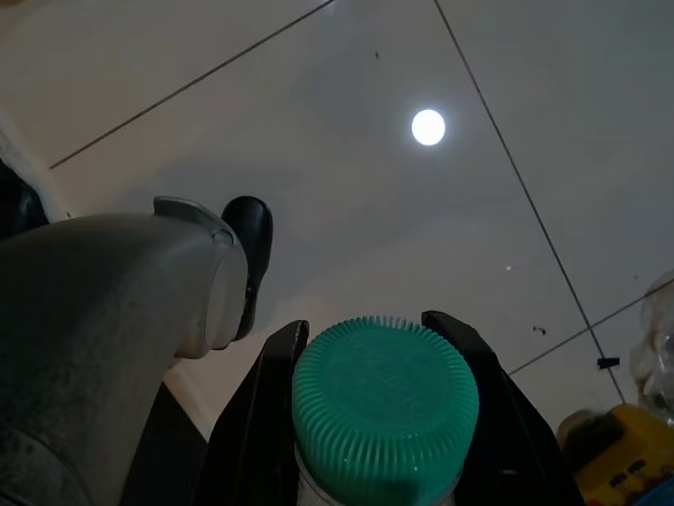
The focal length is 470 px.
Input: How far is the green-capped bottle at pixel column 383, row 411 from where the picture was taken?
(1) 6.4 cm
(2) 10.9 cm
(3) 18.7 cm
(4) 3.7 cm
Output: 1
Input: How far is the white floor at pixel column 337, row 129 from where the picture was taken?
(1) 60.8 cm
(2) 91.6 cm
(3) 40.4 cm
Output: 1
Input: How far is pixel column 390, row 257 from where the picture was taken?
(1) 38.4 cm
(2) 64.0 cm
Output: 2
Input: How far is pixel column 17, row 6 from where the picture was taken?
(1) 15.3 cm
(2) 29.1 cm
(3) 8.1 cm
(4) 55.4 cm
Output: 4
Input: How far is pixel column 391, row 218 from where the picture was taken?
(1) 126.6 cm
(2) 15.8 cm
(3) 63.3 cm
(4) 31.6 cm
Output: 3
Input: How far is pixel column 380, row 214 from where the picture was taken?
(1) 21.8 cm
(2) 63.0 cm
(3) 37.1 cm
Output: 2
